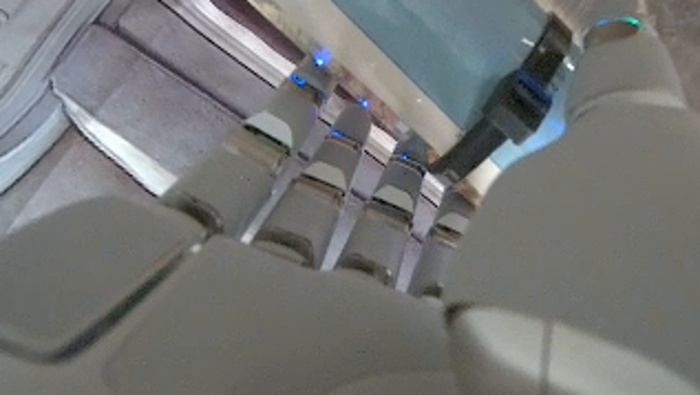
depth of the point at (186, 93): 0.62 m
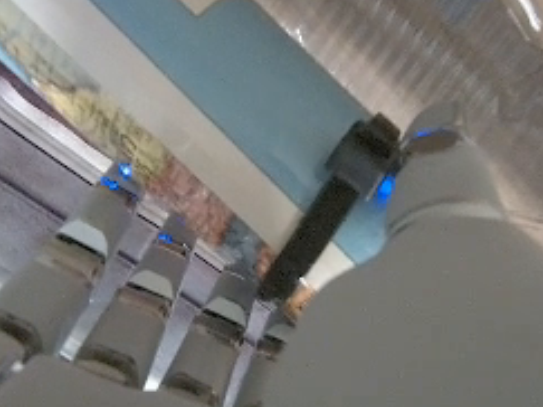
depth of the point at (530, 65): 0.16 m
